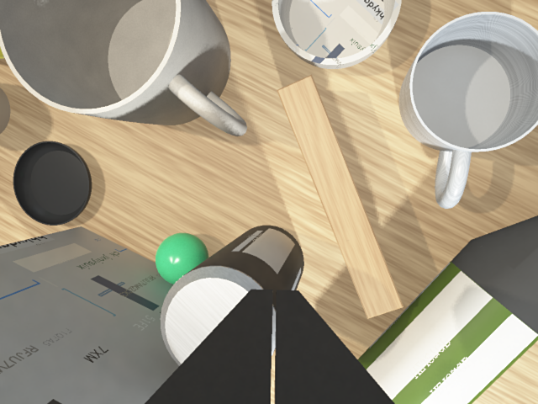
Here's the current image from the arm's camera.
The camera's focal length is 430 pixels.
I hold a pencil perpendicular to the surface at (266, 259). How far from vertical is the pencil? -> 90°
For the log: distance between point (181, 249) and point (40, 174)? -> 14 cm
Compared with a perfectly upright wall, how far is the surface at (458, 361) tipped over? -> 85°
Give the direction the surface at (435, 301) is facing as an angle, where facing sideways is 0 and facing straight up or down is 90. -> 26°
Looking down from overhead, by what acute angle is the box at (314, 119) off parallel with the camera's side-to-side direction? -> 68°
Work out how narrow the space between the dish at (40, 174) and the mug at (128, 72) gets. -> 5 cm
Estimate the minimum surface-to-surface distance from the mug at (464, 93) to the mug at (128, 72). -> 9 cm
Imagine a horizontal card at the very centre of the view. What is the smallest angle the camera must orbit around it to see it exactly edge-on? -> 79°
